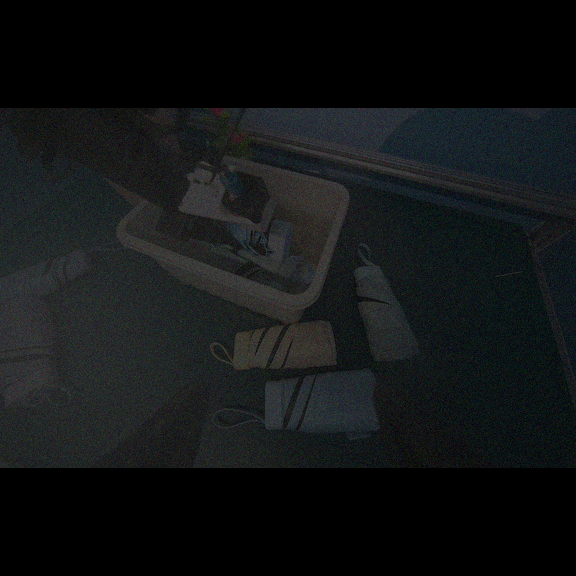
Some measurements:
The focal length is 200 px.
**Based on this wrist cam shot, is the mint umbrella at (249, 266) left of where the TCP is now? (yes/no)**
Yes

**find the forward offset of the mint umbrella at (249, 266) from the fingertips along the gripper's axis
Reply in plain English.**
27.0 centimeters from the fingertips.

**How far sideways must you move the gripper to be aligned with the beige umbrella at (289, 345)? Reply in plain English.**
It's 0.2 centimeters right.

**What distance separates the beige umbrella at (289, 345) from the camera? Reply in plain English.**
About 31.2 centimeters.

